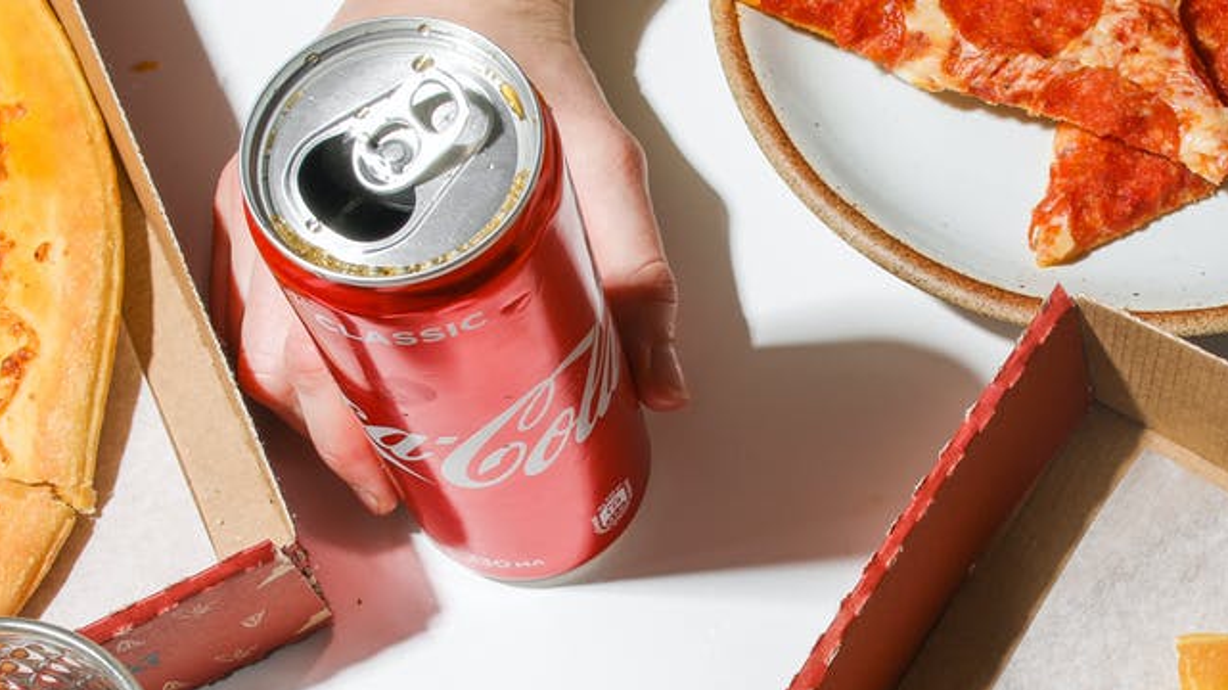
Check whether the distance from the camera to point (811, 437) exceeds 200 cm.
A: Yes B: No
B
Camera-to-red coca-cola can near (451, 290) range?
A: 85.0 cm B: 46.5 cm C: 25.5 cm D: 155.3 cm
B
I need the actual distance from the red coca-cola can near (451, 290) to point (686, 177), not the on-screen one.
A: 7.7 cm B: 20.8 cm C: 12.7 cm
B
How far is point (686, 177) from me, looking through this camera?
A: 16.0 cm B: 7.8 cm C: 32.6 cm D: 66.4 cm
D
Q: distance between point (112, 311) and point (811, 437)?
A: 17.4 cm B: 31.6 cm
A
